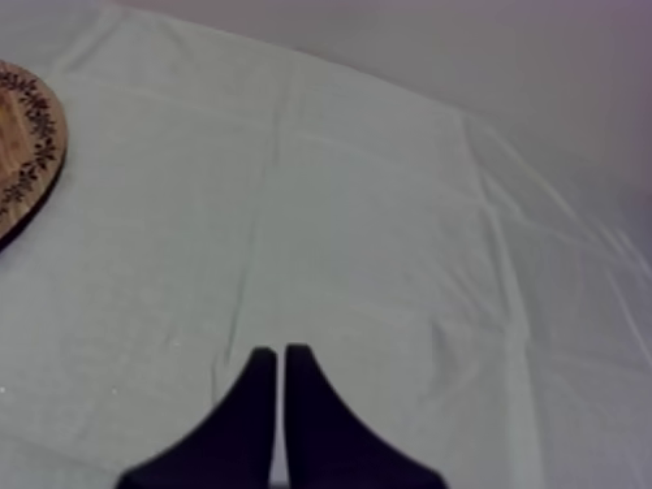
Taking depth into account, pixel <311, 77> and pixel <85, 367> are 42.5 cm apart.
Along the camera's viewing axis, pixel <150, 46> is 51.7 cm out.
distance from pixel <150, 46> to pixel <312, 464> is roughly 55.7 cm
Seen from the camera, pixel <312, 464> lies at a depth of 6.3 cm.
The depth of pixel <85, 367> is 25.6 cm.
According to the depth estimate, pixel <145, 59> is 49.6 cm from the camera.
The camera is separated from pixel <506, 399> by 32.5 cm.
